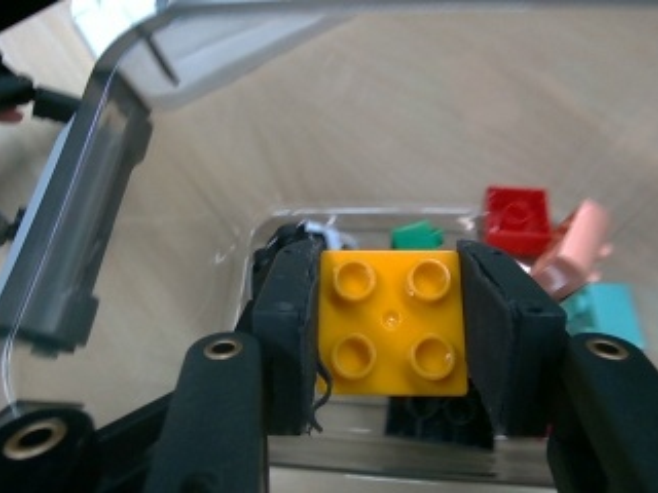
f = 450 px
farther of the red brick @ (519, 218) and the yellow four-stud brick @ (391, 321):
The red brick.
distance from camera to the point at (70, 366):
13.9 cm.
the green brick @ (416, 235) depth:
22.2 cm.
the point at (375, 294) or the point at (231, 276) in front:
The point at (375, 294).
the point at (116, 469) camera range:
6.3 cm.
